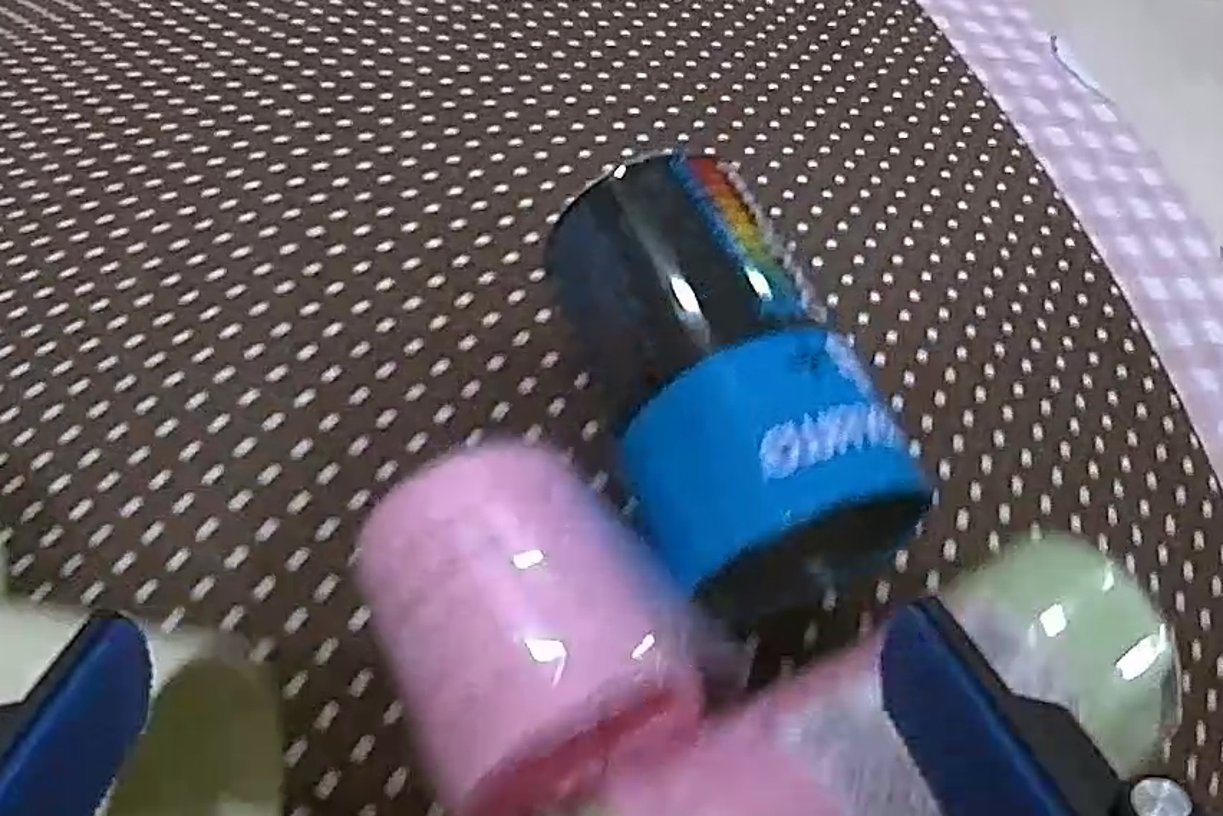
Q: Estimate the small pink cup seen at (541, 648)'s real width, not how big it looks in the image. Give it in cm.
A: 5.3 cm
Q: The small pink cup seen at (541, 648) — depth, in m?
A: 0.148 m
